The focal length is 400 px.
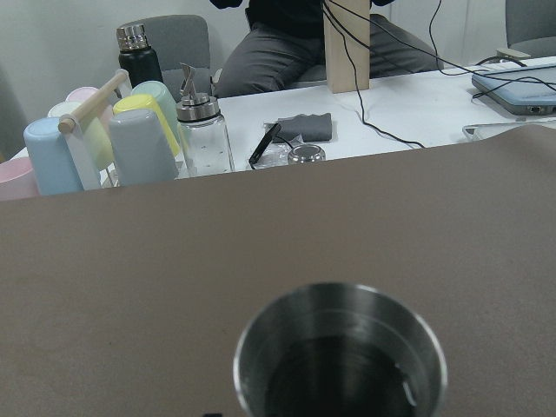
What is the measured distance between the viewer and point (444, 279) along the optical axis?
0.273 metres

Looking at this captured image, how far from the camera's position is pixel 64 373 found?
0.238 meters

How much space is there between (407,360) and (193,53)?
2.015 m

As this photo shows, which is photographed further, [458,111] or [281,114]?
[281,114]

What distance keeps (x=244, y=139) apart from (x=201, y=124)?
1.113 feet

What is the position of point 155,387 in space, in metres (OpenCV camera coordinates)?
(-0.069, 0.098, 0.224)

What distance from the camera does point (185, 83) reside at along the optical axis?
46.1cm

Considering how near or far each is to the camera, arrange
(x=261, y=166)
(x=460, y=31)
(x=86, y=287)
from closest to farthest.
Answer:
(x=86, y=287)
(x=261, y=166)
(x=460, y=31)

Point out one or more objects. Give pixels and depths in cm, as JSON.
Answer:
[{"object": "cup", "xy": [340, 356], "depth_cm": 11.9}]

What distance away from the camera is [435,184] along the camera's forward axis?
0.379m

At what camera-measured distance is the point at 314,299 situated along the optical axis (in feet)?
0.367

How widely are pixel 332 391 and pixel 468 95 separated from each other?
3.008ft

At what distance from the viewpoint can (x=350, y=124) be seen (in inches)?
32.08

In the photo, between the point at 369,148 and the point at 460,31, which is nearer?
the point at 369,148

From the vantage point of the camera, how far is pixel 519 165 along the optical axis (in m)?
0.391

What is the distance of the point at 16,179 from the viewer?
0.499m

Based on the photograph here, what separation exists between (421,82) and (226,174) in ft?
2.472

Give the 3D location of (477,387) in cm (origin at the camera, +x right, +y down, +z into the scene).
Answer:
(10.1, 9.0, 20.4)
